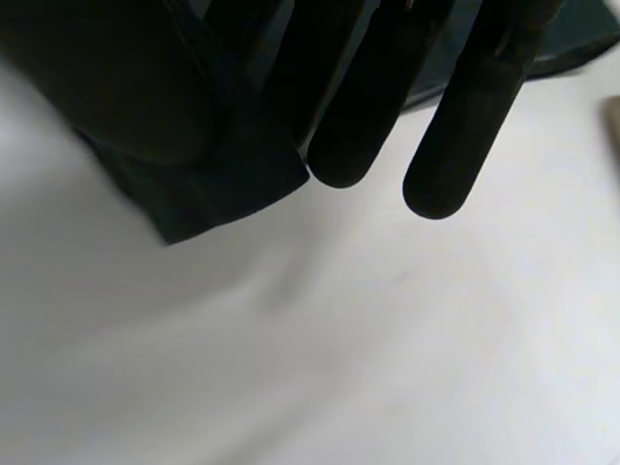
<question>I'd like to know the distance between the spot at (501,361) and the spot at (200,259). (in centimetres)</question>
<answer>15.3 centimetres.</answer>
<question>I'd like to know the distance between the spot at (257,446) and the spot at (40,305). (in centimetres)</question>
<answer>8.9 centimetres.</answer>
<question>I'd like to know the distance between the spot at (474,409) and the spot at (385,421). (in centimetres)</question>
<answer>4.9 centimetres.</answer>
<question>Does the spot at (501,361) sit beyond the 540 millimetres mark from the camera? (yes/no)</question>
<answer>No.</answer>
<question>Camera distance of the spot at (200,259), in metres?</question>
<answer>0.196 metres.</answer>
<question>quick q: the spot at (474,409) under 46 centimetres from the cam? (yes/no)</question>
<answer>Yes.</answer>
